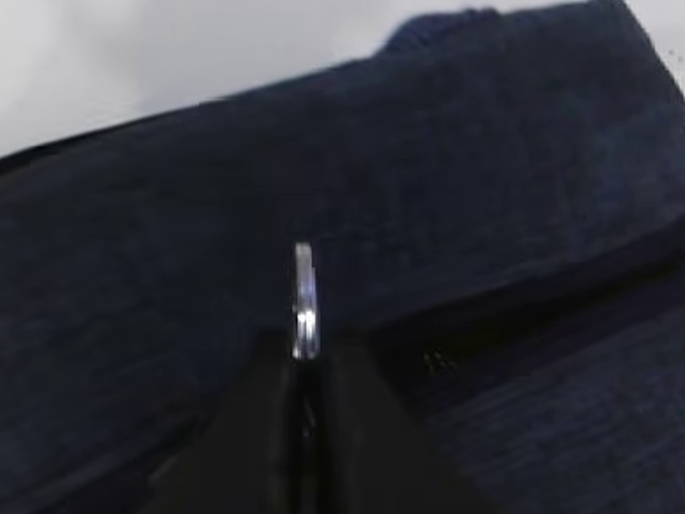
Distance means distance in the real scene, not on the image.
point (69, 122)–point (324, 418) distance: 276 mm
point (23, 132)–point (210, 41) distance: 84 mm
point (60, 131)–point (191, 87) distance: 55 mm
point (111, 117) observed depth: 346 mm
